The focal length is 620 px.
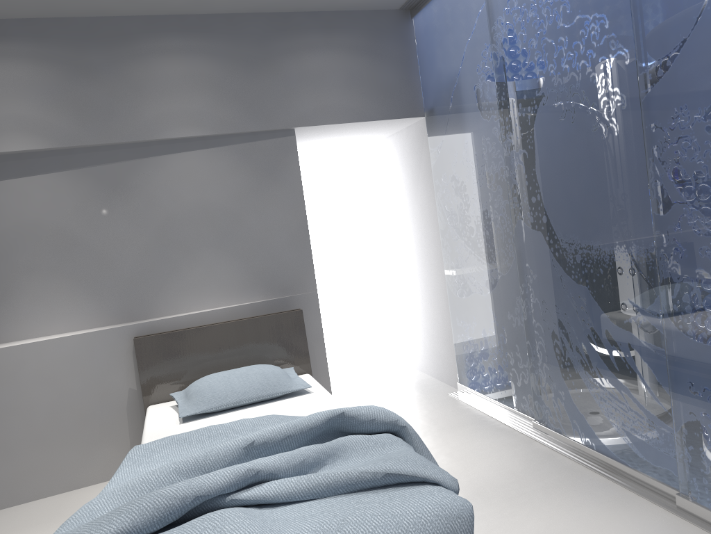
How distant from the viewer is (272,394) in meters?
3.33

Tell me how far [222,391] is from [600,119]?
2.28m

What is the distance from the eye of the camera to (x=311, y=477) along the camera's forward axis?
201cm

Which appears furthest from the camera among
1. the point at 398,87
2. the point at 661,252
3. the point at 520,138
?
the point at 398,87

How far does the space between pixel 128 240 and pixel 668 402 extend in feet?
10.1

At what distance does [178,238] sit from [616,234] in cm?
258

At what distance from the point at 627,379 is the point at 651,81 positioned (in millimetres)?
1252

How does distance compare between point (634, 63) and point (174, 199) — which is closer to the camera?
point (634, 63)

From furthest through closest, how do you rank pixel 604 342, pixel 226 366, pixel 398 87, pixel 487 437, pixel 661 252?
pixel 398 87 > pixel 226 366 > pixel 487 437 > pixel 604 342 > pixel 661 252

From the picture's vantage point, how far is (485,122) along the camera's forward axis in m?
3.56

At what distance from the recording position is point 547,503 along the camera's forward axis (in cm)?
269

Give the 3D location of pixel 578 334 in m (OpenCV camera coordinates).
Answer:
(1.08, 0.33, 2.98)

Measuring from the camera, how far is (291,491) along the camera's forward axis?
1.99 meters

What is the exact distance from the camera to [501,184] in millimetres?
3496

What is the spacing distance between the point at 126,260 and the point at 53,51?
1.29 m

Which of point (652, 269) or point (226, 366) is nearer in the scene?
point (652, 269)

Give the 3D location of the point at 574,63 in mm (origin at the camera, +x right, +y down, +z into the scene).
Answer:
(965, -895, 2714)

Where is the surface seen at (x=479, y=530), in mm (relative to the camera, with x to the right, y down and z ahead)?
(511, 1087, 2541)

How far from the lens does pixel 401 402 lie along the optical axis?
445 centimetres

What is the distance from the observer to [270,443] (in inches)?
91.5

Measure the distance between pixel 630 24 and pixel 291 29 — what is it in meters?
2.32

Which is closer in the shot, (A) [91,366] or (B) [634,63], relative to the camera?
(B) [634,63]

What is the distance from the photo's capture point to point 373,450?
2.31 m
